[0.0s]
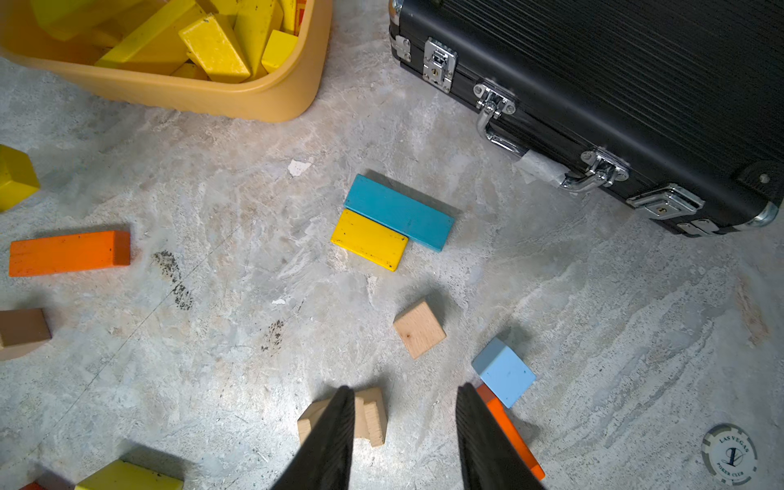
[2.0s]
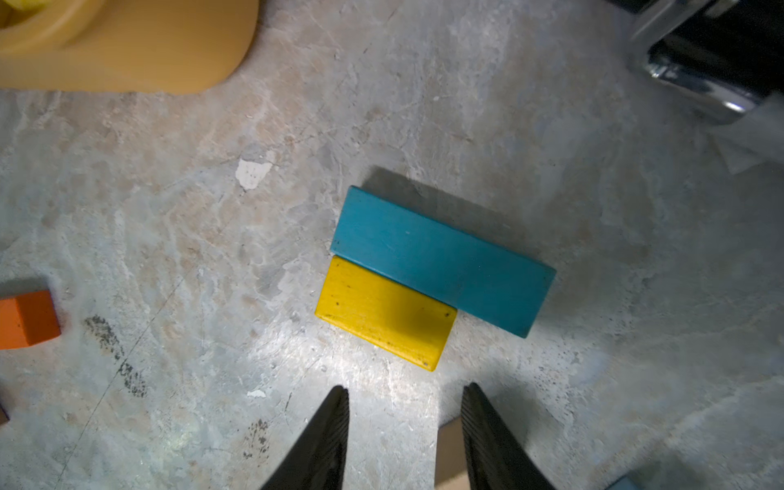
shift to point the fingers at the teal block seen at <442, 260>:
1.8 centimeters to the right; 3.0 centimeters up
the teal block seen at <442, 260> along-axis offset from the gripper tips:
3.8 centimeters
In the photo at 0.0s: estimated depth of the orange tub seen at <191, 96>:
21.1 centimeters
